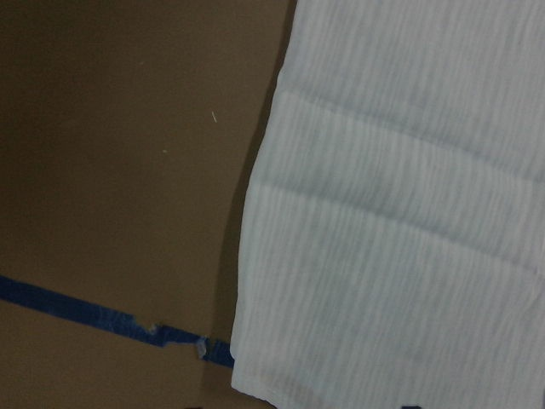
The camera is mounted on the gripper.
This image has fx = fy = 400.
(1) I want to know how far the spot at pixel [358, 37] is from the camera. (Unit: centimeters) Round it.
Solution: Roughly 19 cm from the viewpoint.
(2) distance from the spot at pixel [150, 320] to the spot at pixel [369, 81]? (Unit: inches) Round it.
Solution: They're about 6 in apart.
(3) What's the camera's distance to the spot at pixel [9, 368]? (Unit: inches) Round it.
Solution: Maybe 7 in.
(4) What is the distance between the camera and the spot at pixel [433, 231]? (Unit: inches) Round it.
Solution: 7 in or so.
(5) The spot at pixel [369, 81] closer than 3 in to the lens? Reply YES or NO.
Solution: NO.
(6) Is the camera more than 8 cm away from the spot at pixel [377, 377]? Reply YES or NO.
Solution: YES.
